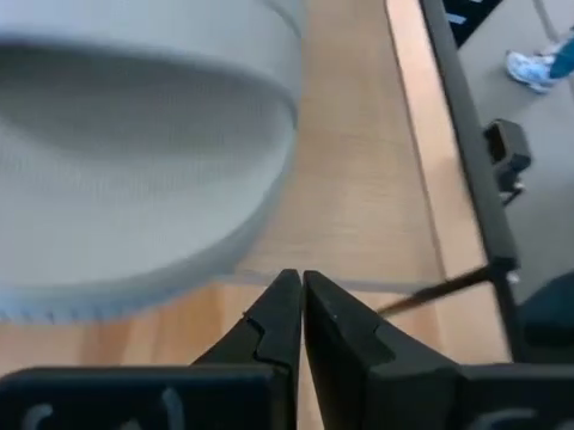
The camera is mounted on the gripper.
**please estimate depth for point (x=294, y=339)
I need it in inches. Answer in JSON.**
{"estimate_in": 2.6}

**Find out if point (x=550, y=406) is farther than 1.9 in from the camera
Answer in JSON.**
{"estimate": false}

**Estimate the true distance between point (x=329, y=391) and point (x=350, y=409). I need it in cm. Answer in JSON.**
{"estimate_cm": 1.3}

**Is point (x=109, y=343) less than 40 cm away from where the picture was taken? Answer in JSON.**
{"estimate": true}

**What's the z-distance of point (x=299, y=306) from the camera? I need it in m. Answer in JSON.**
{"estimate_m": 0.082}

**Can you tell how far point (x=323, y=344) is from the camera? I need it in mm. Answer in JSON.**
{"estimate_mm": 80}

